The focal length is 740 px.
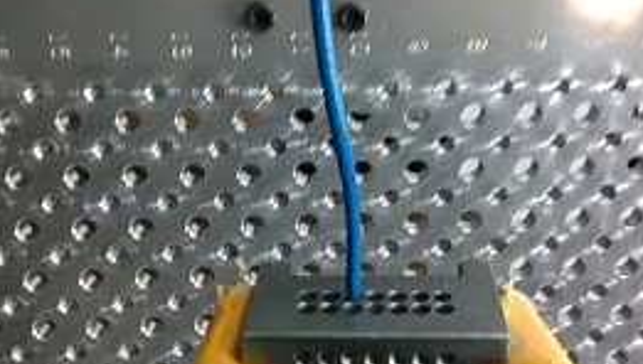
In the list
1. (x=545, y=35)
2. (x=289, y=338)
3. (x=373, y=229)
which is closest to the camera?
(x=289, y=338)

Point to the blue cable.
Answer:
(336, 124)

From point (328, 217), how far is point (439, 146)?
4.8cm

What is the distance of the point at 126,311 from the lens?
282 mm

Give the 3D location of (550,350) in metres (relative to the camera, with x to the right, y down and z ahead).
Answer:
(0.036, 0.027, 0.114)

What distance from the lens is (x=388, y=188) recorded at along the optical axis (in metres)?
0.267

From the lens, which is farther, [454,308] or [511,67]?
[511,67]

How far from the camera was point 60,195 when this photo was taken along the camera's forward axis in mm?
270

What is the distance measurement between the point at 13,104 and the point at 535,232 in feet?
0.622

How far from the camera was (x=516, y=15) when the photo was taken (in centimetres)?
24.9

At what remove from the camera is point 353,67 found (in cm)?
25.5

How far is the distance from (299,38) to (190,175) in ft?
0.208

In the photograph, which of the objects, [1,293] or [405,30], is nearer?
[405,30]

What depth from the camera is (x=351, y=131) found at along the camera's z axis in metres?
0.261

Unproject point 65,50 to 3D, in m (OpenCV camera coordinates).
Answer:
(-0.085, -0.044, 0.255)

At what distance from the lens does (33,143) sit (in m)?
0.264

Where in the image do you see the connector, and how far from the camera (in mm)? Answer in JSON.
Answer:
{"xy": [375, 318], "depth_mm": 115}

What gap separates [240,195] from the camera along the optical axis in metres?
0.269

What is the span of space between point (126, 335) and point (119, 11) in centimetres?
12.0
